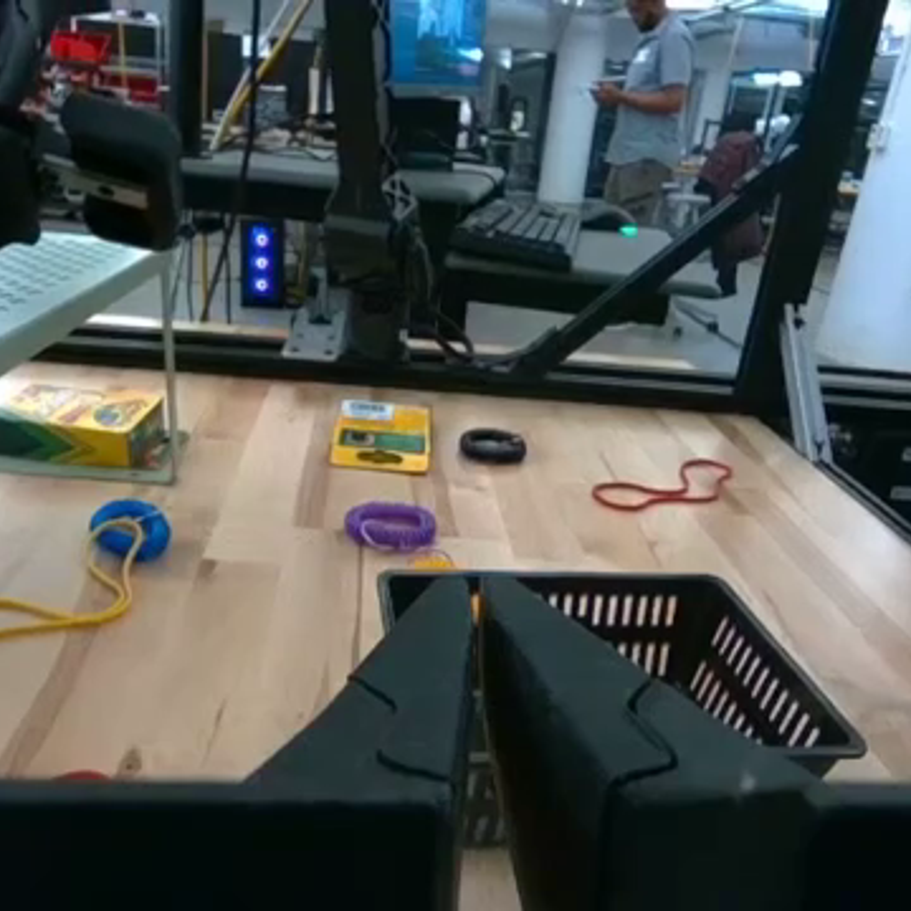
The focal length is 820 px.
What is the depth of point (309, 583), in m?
0.441
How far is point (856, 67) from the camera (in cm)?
67.4
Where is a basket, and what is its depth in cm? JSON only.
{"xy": [674, 621], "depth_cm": 37.5}
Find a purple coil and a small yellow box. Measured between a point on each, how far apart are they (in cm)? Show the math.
Purple coil: at (390, 527), depth ~ 49.9 cm
Small yellow box: at (59, 426), depth ~ 54.4 cm
Difference in the image plane ~ 23.0 cm
Depth difference = 54.4 - 49.9 = 4.5 cm
Distance = sqrt(difference in the image plane**2 + depth difference**2) = sqrt(23.0**2 + 4.5**2) = 23.4 cm
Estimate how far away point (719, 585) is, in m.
0.359
